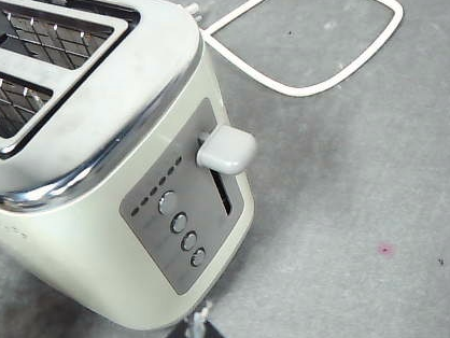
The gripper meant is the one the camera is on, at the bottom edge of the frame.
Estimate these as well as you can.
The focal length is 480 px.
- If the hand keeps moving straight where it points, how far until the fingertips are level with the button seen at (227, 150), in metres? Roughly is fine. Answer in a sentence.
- The fingertips would draw level with the button seen at (227, 150) after a forward move of 0.15 metres.
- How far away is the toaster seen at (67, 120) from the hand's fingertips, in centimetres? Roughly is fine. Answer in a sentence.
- From the fingertips, the distance to the toaster seen at (67, 120) comes to 15 centimetres.
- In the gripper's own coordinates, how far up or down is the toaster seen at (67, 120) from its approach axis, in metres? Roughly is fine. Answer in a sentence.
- The up/down offset of the toaster seen at (67, 120) from the tool axis, in the gripper's frame, is 0.04 metres up.
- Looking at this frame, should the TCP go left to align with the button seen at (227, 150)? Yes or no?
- no
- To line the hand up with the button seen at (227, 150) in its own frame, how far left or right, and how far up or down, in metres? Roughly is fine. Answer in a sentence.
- The sideways and vertical offset from the gripper's axis to the button seen at (227, 150) is 0.01 metres right and 0.02 metres up.
